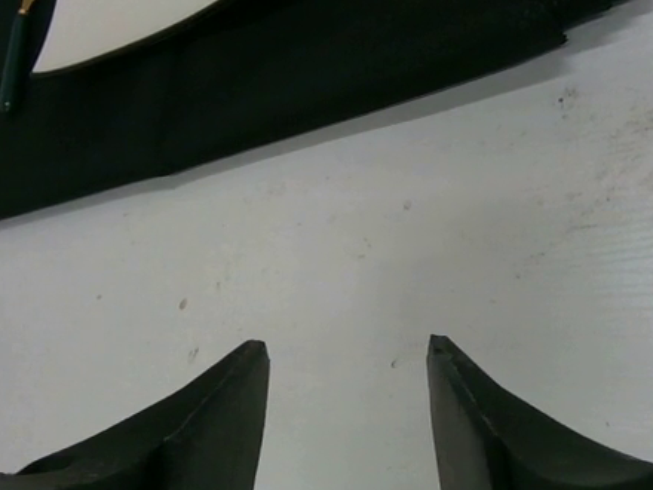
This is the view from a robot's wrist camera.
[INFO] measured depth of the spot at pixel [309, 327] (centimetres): 25
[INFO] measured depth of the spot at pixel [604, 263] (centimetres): 19
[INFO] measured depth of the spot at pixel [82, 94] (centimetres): 38
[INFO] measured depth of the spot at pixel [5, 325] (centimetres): 39
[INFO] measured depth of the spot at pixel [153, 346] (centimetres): 30
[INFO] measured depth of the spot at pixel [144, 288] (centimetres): 32
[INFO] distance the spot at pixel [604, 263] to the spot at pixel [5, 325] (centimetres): 37
